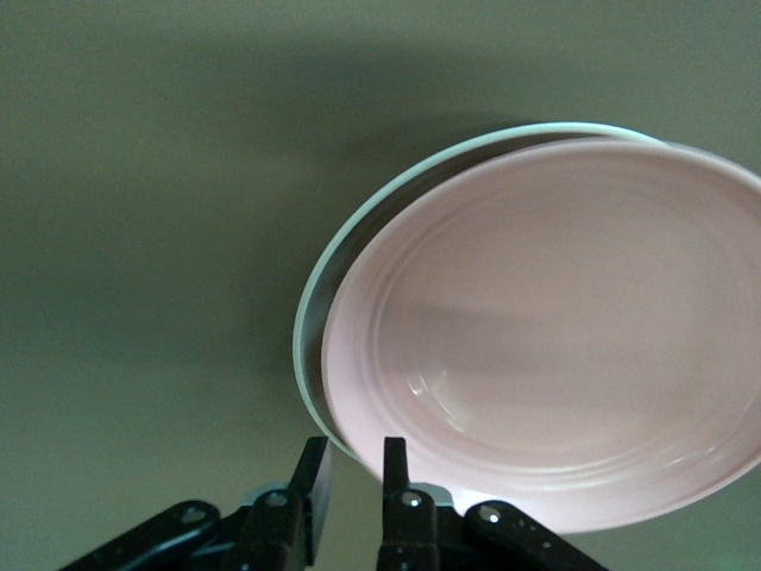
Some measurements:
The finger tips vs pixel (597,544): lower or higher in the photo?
higher
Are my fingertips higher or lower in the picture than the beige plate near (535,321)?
lower
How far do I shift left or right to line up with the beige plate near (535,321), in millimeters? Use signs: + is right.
84
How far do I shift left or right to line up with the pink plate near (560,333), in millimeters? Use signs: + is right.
98
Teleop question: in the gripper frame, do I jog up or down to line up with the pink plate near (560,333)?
up
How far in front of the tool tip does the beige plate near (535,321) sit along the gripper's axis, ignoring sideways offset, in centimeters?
6.4
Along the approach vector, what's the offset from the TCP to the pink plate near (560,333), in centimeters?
6.9
